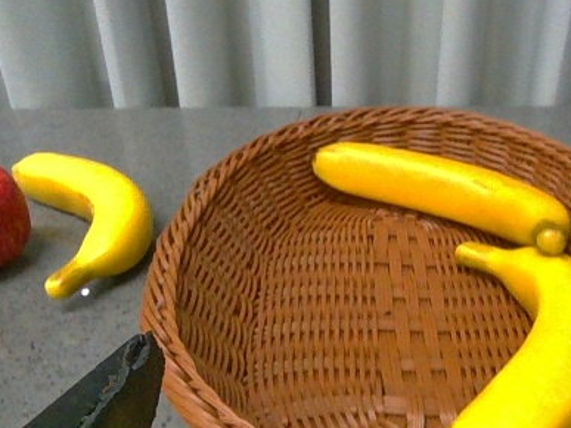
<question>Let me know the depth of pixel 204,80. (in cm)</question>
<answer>67.8 centimeters.</answer>
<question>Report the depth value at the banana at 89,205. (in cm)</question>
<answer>43.2 centimeters.</answer>
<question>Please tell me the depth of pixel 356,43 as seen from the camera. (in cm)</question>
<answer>63.9 centimeters.</answer>
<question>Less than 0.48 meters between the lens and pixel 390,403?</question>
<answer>Yes.</answer>
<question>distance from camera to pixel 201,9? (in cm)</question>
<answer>63.9 centimeters.</answer>
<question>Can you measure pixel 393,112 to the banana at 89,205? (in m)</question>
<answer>0.234 meters.</answer>
